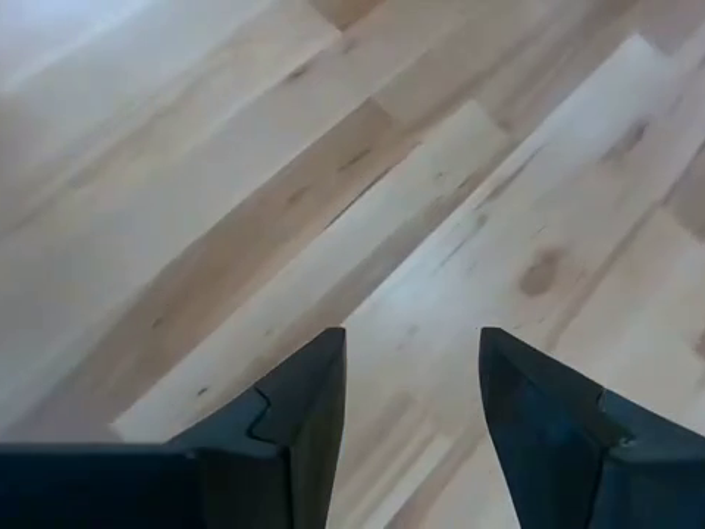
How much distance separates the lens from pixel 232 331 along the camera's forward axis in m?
0.26

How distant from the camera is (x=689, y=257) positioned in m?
0.30

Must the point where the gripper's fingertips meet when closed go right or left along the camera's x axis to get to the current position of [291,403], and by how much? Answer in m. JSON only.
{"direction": "left", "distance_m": 0.024}

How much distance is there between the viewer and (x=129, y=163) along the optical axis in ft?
0.89

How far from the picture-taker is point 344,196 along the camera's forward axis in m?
0.28

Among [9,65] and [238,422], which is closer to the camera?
[238,422]

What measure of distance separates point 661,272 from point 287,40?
0.28 m

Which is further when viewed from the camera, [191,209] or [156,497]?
[191,209]

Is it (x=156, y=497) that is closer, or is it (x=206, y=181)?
(x=156, y=497)

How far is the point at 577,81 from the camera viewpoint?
32.4 cm

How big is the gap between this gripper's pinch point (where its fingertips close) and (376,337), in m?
0.15

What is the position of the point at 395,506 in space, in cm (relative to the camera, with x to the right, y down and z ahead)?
(2.2, 12.4, 24.1)

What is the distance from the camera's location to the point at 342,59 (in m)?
0.30

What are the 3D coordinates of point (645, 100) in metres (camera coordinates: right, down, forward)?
(0.209, -0.117, 0.328)

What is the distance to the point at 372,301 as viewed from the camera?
0.876ft

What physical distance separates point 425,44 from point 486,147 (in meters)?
0.08

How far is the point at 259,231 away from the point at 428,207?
0.329 feet

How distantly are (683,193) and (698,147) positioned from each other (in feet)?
0.13

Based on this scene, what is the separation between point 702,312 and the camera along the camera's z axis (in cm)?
28.9

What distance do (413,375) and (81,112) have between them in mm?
238

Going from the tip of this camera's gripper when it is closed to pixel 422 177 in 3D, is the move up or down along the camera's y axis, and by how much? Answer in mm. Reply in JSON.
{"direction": "up", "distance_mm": 74}

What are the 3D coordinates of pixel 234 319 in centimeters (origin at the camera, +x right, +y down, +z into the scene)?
(-6.3, 2.9, 25.6)

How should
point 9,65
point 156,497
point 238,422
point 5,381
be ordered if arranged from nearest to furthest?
point 156,497 → point 238,422 → point 5,381 → point 9,65

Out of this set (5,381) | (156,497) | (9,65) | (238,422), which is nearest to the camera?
(156,497)

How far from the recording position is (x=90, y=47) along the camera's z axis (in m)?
0.29

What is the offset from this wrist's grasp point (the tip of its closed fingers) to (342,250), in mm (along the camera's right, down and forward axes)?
(-20, -28, 164)

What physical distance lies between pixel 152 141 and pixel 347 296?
5.59 inches
